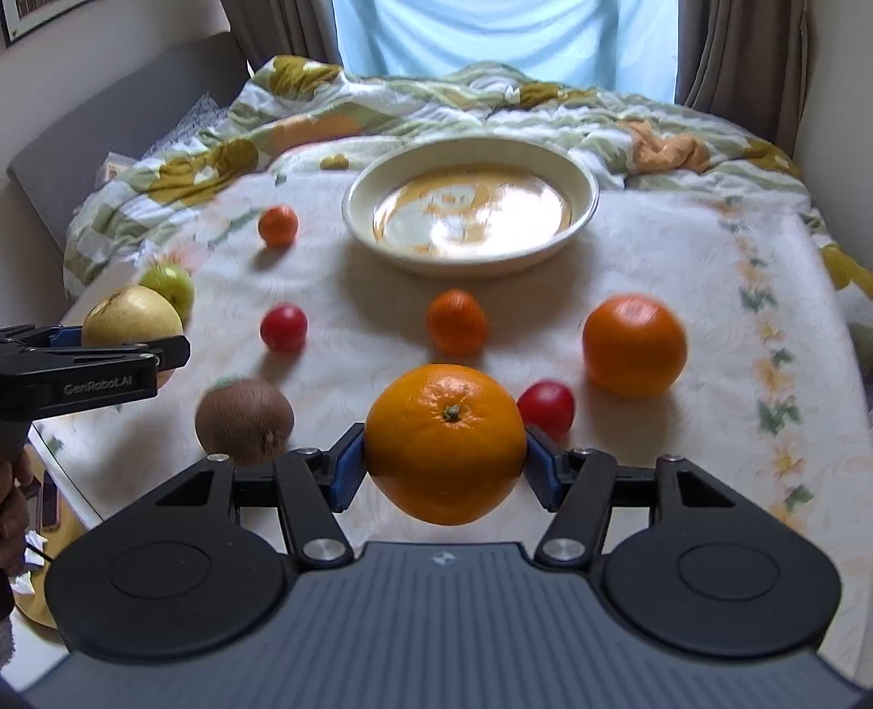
**Would a stick that only spans the distance from the camera to the orange at pixel column 443, row 434 be long enough to touch the green apple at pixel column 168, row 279 from the camera? Return JSON.**
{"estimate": "no"}

**If things can only be pushed rightward in the camera's view, which of the orange at pixel column 443, row 434 or the green apple should be pushed to widen the gap between them? Return JSON.**
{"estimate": "the orange"}

**Because of the green apple, which side of the frame is the safe lane, right or left? Return JSON.**
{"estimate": "right"}

